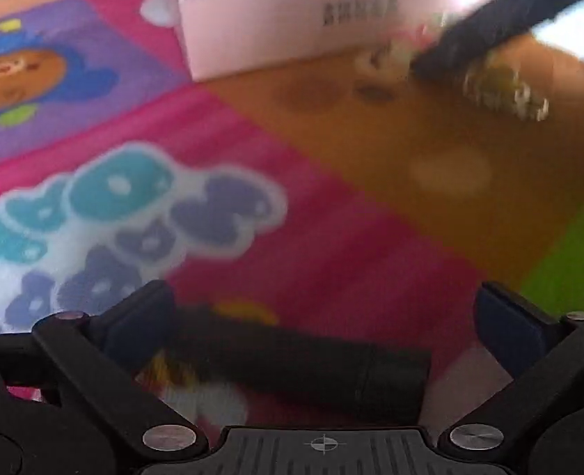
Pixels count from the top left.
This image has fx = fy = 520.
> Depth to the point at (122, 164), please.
227 mm.
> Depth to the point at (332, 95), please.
257 mm.
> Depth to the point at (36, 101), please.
267 mm.
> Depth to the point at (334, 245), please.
188 mm.
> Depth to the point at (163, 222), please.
200 mm.
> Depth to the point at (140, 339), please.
128 mm.
